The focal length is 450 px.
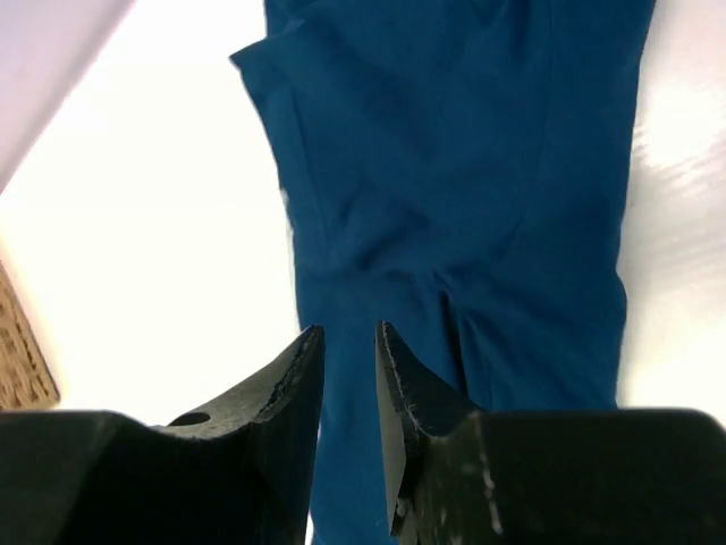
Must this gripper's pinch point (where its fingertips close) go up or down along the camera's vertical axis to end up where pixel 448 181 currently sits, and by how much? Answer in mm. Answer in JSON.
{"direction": "up", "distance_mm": 63}

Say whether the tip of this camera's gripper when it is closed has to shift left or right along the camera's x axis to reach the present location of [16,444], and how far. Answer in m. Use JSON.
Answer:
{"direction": "left", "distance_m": 0.020}

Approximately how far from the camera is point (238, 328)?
34.9 centimetres

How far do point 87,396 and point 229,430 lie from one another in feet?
1.659

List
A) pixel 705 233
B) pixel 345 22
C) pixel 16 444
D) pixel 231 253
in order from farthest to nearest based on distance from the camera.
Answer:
1. pixel 231 253
2. pixel 345 22
3. pixel 705 233
4. pixel 16 444

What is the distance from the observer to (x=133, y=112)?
0.368 m

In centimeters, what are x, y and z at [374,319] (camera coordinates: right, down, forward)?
(0.5, 2.3, 23.2)

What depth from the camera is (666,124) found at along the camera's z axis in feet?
0.654

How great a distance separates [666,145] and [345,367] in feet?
0.615

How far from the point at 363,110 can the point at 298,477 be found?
0.181m

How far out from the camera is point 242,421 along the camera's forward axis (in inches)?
2.80

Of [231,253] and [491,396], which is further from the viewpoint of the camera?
[231,253]

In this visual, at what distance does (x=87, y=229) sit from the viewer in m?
0.423

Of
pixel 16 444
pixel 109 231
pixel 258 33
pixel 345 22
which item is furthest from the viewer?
pixel 109 231

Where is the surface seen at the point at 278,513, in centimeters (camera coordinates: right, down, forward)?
(-1.6, 4.3, 8.1)

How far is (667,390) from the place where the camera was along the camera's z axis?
21.5 centimetres

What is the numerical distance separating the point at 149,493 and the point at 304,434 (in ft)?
0.238

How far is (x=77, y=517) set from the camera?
3.1cm

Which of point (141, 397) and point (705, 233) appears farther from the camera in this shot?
point (141, 397)

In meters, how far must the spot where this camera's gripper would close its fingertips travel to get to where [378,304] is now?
0.082

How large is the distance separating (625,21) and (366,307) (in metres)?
0.172

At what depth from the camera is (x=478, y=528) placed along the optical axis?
3.9 cm

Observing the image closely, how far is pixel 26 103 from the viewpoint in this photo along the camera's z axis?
0.401m

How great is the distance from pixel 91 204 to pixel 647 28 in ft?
1.443

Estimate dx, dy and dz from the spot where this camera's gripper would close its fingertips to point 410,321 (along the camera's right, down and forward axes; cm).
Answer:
(2.7, 0.3, 7.2)

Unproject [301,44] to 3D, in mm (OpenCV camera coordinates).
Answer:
(-35, -126, 244)

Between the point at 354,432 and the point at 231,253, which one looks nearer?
the point at 354,432
